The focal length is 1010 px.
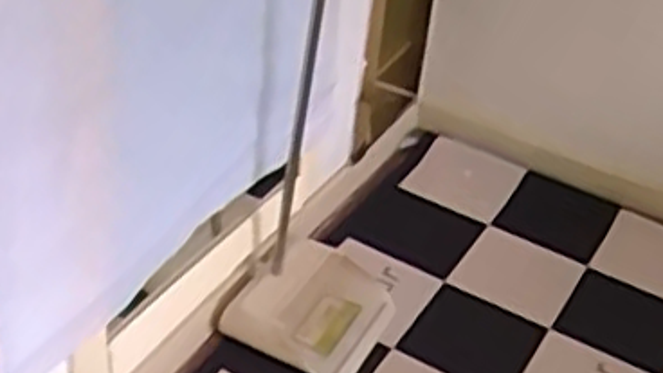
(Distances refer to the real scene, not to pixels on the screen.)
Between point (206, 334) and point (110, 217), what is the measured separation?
0.362 metres

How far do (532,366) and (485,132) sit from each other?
2.295ft

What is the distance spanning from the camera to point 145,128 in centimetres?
154.1

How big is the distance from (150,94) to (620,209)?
1.078 metres

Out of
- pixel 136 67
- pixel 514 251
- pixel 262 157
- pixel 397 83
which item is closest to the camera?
pixel 136 67

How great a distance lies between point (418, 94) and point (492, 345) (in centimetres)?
74.6

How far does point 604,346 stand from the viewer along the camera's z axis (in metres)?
1.875

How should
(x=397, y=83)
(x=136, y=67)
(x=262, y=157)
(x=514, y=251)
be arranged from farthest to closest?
(x=397, y=83), (x=514, y=251), (x=262, y=157), (x=136, y=67)

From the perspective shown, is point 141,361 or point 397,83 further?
point 397,83

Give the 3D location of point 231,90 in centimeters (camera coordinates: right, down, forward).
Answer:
(-15.4, -14.7, 155.0)

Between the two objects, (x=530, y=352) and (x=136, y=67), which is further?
(x=530, y=352)

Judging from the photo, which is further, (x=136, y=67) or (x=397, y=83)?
(x=397, y=83)

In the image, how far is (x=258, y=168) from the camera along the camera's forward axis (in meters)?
1.740

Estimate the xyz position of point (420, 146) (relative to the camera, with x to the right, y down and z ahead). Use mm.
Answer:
(208, -93, 2358)

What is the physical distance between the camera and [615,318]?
6.403 feet

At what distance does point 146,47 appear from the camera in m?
1.529

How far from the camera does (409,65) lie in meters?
2.347

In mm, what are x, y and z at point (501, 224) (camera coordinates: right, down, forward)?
(354, 78, 2114)

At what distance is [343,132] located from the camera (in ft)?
6.736

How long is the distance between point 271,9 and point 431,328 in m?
0.683

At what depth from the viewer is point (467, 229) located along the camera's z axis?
212.3cm

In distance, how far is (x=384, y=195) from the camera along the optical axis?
2.183 m

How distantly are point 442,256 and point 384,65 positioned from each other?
487mm
